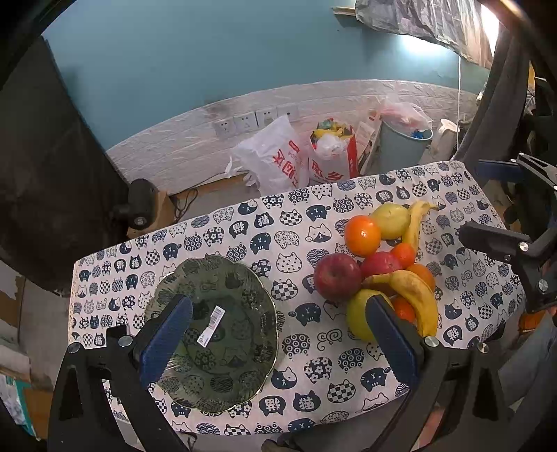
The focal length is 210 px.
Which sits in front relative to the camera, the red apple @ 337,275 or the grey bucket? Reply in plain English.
The red apple, I think.
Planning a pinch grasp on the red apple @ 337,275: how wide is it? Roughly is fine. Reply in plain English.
Something like 66 mm.
